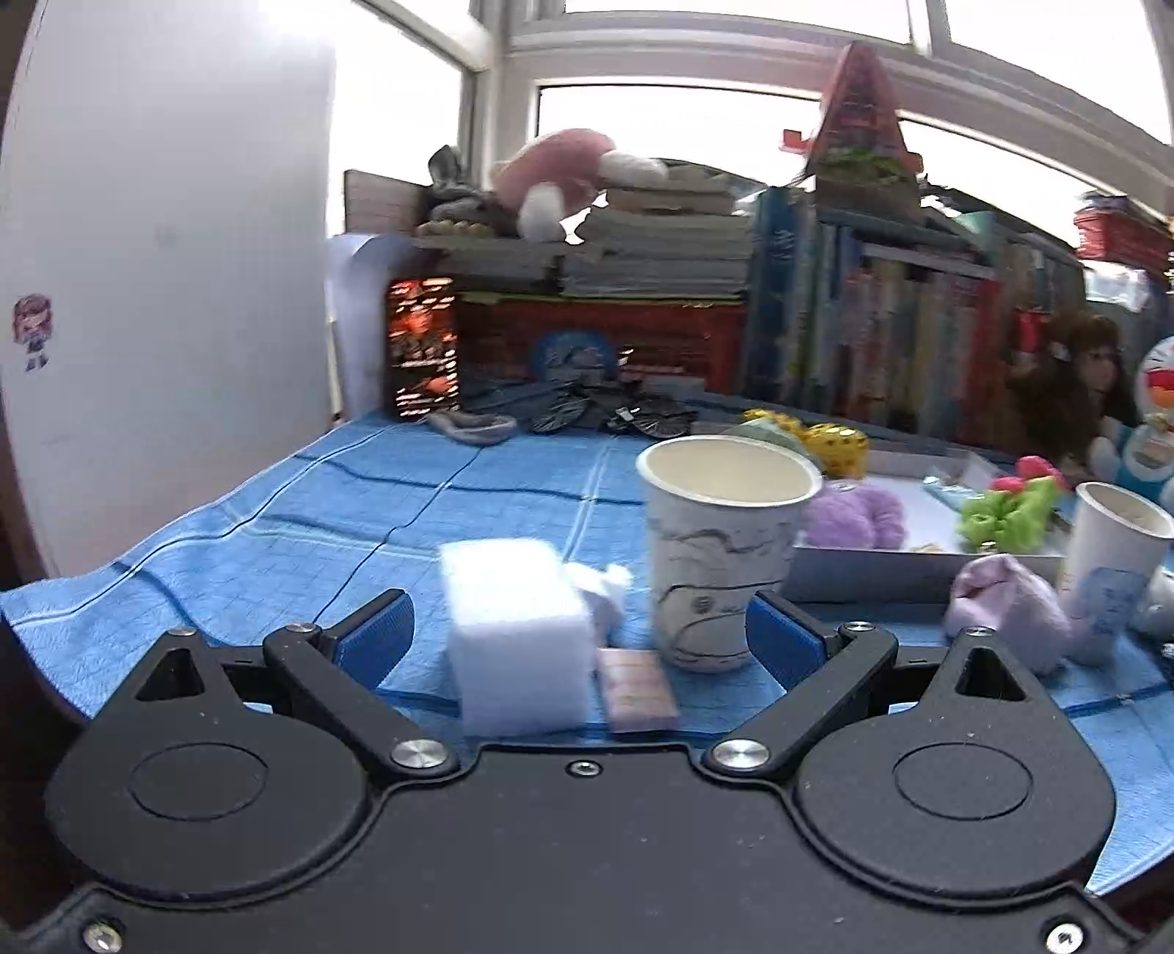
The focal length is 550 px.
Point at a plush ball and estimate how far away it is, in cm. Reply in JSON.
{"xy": [858, 514], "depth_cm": 31.7}
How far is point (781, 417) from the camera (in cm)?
40.9
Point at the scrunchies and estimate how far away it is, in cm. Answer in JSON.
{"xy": [1012, 507], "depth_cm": 31.0}
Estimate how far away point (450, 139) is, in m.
0.701
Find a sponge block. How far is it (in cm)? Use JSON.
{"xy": [517, 631], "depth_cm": 17.0}
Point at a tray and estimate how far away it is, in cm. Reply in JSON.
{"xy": [865, 569], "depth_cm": 26.2}
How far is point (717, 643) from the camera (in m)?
0.222
